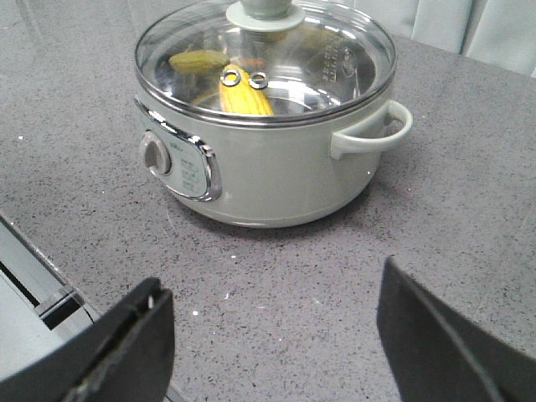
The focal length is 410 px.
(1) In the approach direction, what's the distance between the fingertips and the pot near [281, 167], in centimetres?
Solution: approximately 21.5 centimetres
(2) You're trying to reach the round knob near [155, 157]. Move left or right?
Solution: left
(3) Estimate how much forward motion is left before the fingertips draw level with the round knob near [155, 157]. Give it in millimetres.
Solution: approximately 246 millimetres
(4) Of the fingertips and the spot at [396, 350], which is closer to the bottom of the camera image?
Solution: the spot at [396, 350]
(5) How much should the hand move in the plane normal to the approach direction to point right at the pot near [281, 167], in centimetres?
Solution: 0.8 centimetres to the right, 2.6 centimetres down
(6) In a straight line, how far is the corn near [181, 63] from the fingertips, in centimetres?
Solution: approximately 34.9 centimetres
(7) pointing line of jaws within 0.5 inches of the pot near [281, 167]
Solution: no
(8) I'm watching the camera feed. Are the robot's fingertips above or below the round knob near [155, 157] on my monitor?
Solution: below
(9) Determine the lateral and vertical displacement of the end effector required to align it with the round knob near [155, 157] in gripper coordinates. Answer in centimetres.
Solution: 10.0 centimetres to the left, 2.7 centimetres down
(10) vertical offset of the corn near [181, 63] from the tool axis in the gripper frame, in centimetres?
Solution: 4.6 centimetres up
